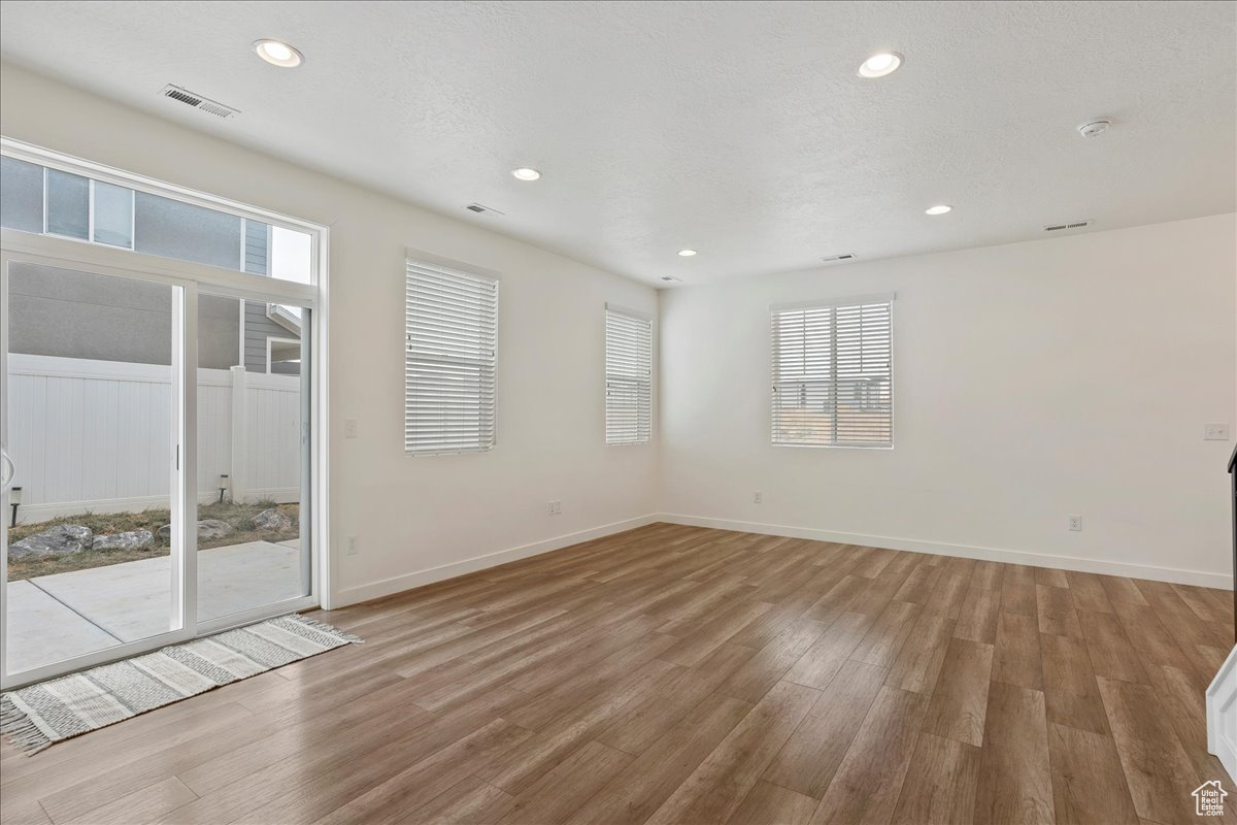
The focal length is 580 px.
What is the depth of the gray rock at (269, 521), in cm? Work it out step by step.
Edge pixels: (251, 520), (291, 520)
Real span ≈ 25.8 cm
Apparent span = 291 - 251 = 40 px
Depth = focal length * real span / apparent span = 580 * 25.8 / 40 = 374.1 cm
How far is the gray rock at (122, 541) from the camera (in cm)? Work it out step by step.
Edge pixels: (91, 546), (154, 537)
Real span ≈ 34.2 cm
Apparent span = sqrt((154 - 91)^2 + (546 - 537)^2) = 64 px
Depth = focal length * real span / apparent span = 580 * 34.2 / 64 = 309.9 cm
